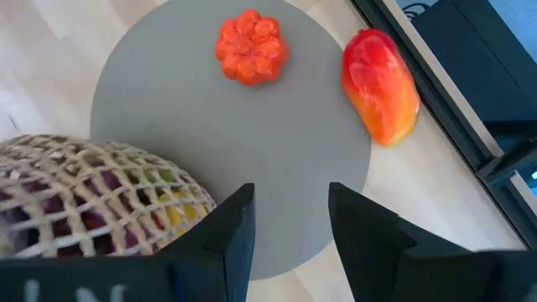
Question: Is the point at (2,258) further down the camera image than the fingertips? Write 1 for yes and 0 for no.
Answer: 1.

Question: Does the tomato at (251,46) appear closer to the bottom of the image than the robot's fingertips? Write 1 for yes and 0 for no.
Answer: 0.

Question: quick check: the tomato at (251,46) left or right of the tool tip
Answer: Left, as far as I can tell.

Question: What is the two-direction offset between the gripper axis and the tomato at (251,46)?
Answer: It's 27 mm to the left and 57 mm up in the gripper's frame.

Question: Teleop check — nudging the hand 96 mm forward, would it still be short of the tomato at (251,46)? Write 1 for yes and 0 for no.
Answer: 1

